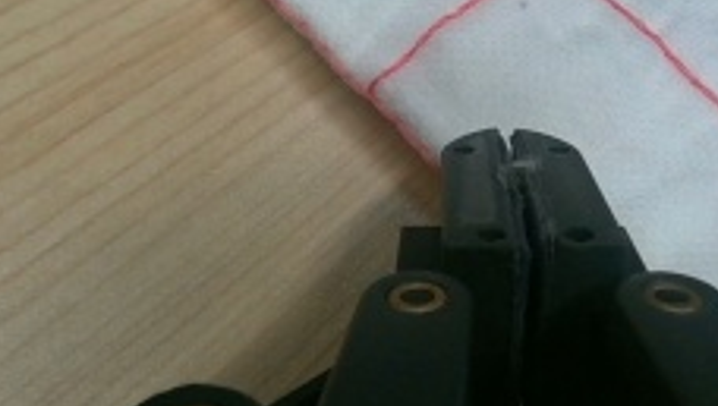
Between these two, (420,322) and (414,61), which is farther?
(414,61)

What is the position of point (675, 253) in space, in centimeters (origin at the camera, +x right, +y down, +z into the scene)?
(5.1, 0.8, 10.6)

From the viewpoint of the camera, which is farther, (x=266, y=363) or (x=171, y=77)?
(x=171, y=77)

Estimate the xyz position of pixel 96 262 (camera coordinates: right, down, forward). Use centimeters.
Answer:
(-3.8, 0.9, 10.7)

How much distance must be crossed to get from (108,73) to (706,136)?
0.11m

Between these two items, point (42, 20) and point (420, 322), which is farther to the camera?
point (42, 20)

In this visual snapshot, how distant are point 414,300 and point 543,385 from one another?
0.02 metres

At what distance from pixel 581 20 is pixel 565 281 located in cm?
8.0

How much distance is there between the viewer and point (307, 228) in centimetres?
11.1

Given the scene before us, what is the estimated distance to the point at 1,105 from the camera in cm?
11.7

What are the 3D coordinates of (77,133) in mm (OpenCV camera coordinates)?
(-45, -11, 116)

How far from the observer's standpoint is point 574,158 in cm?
9.3

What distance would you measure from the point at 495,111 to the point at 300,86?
0.114 feet

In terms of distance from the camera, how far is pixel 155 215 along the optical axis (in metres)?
0.11

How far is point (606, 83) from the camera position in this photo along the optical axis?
12.7cm

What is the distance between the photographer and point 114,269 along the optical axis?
106mm

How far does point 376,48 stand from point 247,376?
2.44 inches

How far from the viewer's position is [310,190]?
11.4 centimetres

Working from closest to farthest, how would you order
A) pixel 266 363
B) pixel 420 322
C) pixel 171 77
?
pixel 420 322
pixel 266 363
pixel 171 77

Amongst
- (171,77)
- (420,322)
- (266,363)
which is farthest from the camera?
(171,77)

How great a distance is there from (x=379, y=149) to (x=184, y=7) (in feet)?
0.15

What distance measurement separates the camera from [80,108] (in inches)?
4.64

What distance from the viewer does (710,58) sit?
132 millimetres
